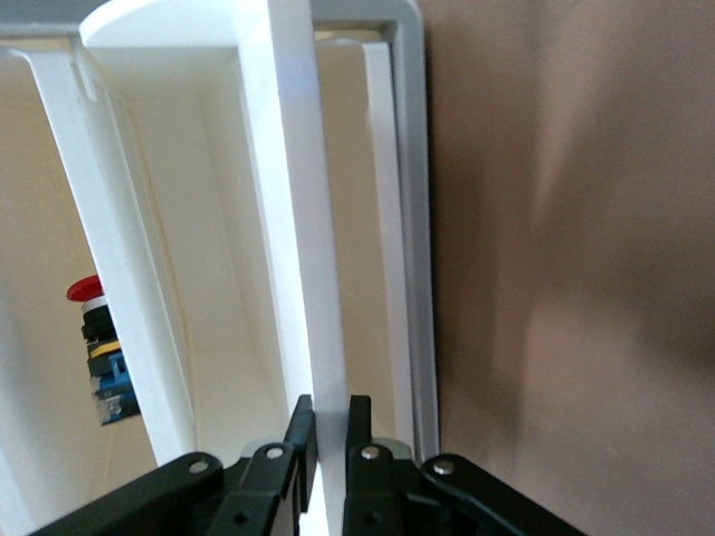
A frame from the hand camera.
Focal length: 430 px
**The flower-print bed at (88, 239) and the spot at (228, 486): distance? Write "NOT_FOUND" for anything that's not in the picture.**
NOT_FOUND

**Locate the red-capped switch and estimate the distance from the camera (inches). Write "NOT_FOUND" for anything that's not in the picture.**
(92, 334), 8.7 inches

